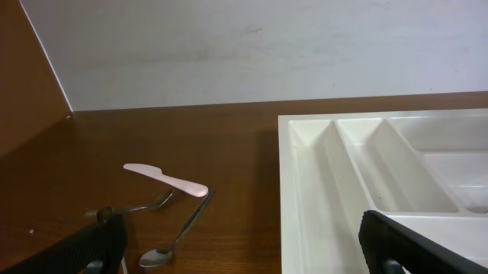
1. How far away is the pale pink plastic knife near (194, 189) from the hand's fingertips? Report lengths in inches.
~11.0 in
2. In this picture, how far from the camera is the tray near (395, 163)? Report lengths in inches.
~13.8 in
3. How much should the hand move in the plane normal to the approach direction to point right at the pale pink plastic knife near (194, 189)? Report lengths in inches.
left 2.9 in, then down 6.1 in
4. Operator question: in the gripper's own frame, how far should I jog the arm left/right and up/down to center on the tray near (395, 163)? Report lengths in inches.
right 8.5 in, then down 4.5 in
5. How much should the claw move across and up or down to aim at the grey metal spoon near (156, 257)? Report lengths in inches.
left 3.7 in, then down 6.4 in
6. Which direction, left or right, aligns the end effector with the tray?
right
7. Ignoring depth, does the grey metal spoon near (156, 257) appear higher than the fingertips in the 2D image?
no
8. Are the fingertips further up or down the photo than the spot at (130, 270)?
up
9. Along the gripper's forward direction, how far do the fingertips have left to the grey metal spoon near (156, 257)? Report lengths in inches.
~4.4 in
